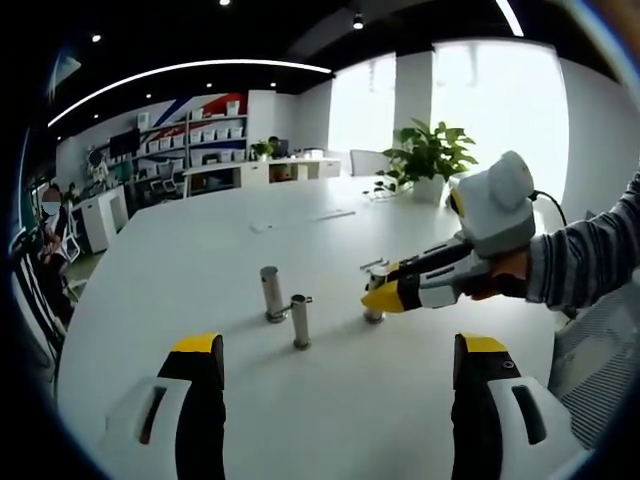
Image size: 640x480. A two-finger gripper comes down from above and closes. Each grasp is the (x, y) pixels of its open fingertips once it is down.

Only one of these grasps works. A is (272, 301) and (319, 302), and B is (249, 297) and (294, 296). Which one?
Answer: B

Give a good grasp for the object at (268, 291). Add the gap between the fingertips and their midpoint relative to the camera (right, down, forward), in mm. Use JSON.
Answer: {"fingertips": [[256, 290], [289, 297]], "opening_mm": 41, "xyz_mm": [-68, 53, 222]}

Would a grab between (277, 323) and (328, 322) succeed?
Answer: Yes

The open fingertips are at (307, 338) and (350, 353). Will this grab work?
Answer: No

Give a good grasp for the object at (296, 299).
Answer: [[285, 311], [319, 333]]

